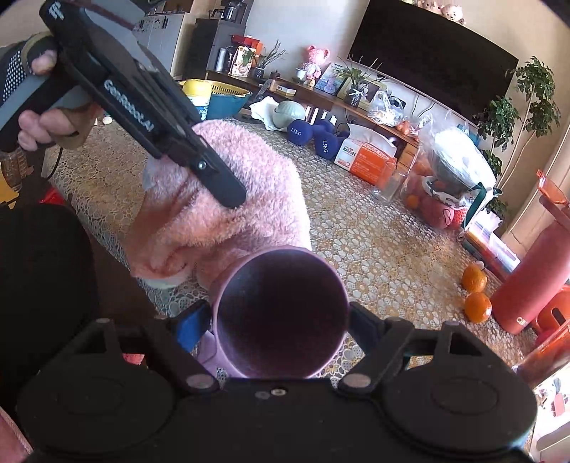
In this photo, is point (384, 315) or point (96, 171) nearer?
point (384, 315)

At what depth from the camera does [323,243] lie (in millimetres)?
349

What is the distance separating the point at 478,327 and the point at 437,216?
261 mm

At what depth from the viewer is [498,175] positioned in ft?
4.200

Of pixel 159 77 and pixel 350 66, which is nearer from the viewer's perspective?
pixel 159 77

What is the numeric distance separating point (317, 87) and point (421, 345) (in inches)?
90.38

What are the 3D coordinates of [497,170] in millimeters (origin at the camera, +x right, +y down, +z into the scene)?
(1442, -480, 1263)

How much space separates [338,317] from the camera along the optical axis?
13.2 cm

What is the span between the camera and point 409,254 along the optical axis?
15.87 inches

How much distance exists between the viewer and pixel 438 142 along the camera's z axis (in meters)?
0.423

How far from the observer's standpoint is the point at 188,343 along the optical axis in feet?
0.318

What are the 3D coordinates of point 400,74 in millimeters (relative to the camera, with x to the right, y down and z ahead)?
(878, -1213, 1493)

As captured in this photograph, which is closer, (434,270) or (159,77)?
(159,77)

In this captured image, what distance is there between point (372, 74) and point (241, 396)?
2216mm

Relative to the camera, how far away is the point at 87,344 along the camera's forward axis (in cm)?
6.4

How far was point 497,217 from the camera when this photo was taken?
1.264 metres

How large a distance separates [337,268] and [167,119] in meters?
0.264

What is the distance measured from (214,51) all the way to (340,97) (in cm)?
137.4

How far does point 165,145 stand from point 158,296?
0.506 feet

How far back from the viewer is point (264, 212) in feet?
0.530

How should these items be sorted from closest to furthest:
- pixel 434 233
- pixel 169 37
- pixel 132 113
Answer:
pixel 132 113
pixel 434 233
pixel 169 37

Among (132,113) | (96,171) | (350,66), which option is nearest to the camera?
(132,113)

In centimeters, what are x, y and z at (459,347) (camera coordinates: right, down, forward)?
(6.2, 3.6, 7.1)
